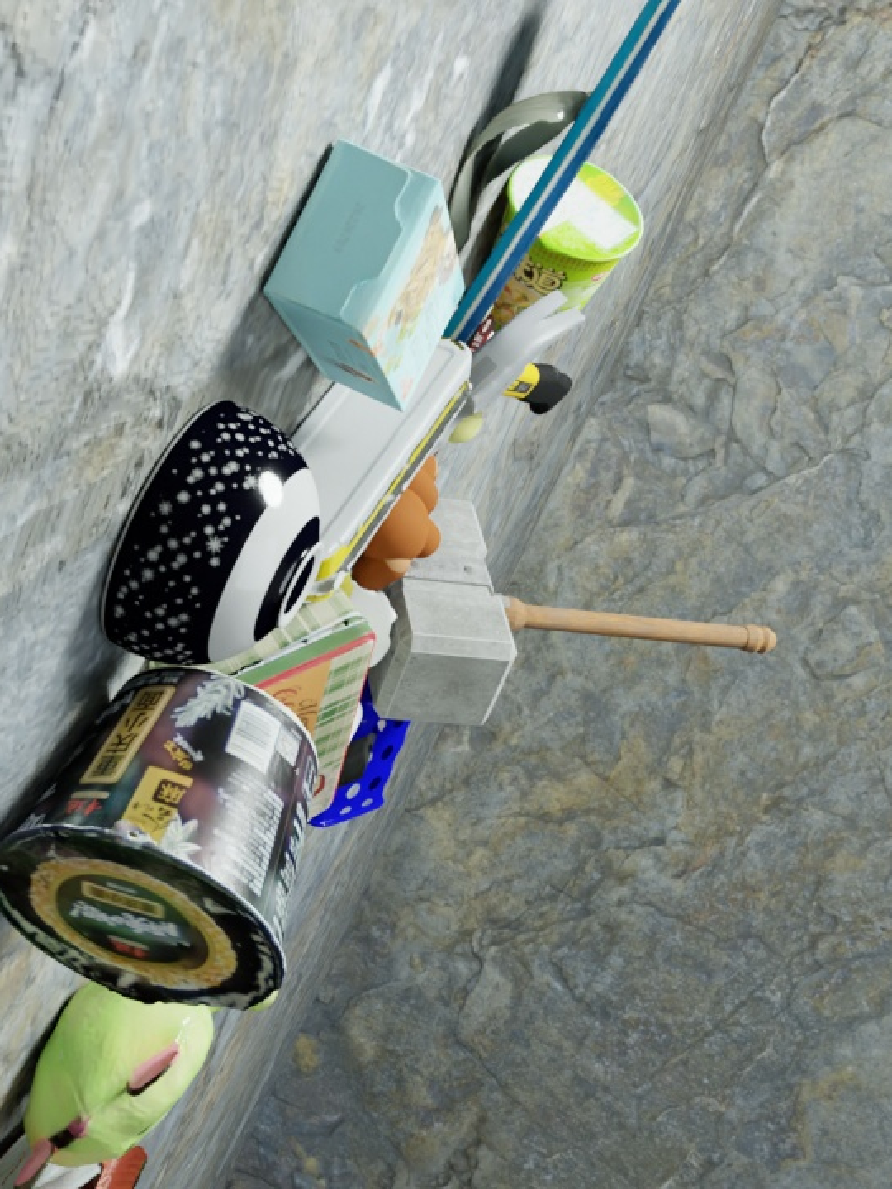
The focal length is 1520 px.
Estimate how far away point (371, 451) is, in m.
0.800
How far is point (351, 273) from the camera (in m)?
0.688
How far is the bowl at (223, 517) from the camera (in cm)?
66.9
